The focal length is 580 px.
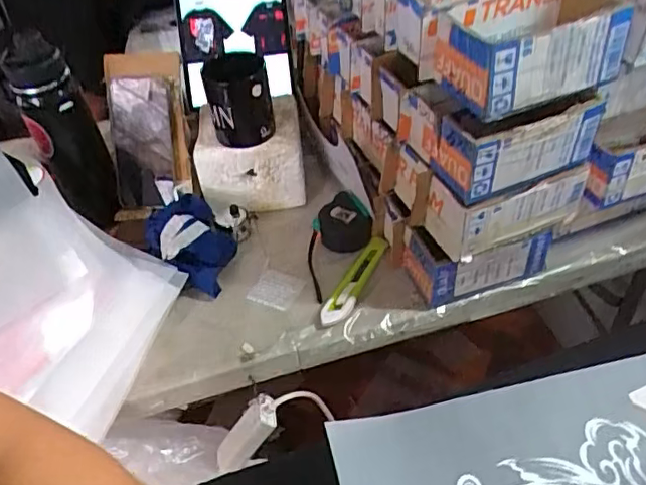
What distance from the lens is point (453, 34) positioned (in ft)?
1.722

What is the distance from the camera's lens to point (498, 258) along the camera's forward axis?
0.659m

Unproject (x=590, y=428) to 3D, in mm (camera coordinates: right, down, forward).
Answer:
(197, 137, 429)

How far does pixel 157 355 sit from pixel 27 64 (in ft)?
1.278

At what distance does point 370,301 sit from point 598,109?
0.324 m

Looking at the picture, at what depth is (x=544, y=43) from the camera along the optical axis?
0.493m

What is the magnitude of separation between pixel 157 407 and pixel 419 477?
355 millimetres

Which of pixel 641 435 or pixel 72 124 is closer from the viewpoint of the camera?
pixel 641 435

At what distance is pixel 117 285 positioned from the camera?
712 millimetres

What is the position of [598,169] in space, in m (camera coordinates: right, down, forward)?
(0.307, -0.081, 0.648)

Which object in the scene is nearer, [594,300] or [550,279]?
[550,279]

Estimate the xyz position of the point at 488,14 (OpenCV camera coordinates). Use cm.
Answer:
(15.9, -21.9, 55.9)

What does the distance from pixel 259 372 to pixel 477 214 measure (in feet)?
0.990

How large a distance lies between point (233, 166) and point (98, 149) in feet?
0.667

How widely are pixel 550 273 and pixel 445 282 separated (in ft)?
0.509

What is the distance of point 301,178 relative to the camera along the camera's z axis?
81.5 cm

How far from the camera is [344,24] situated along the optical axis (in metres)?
0.739

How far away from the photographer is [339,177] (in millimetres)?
868

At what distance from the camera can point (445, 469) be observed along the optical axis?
1.351 ft

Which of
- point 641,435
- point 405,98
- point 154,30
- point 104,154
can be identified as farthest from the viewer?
point 154,30

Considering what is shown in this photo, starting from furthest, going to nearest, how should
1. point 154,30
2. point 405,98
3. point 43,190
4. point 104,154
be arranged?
point 154,30 → point 104,154 → point 43,190 → point 405,98

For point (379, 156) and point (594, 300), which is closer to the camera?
point (379, 156)

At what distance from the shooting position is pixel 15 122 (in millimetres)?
2388
